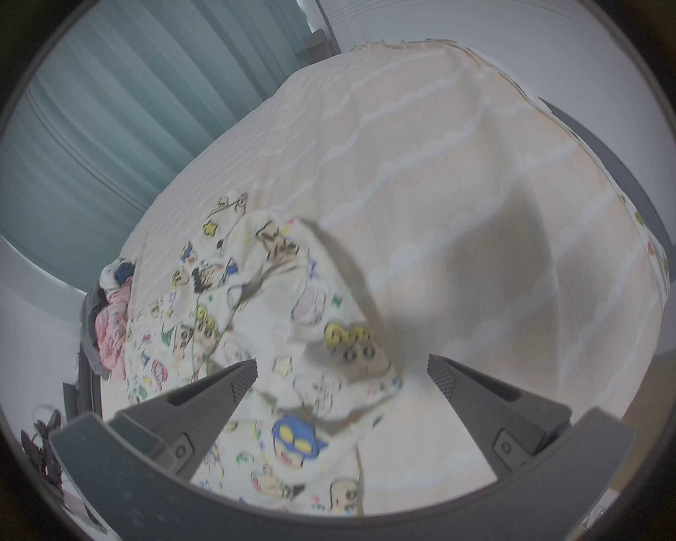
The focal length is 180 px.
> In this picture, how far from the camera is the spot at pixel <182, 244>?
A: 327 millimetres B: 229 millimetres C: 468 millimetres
A
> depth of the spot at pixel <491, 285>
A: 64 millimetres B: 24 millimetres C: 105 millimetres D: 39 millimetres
C
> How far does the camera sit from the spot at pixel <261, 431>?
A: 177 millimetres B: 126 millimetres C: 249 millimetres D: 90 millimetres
B
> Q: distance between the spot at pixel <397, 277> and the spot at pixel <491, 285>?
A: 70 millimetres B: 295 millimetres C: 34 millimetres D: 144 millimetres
A
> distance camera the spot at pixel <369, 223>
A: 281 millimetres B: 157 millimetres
B
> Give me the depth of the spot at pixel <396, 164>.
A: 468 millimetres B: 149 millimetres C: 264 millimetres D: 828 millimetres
B
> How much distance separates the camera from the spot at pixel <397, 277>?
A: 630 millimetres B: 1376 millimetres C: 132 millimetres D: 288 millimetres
C
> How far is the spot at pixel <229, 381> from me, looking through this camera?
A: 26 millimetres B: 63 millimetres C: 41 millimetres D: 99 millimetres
B
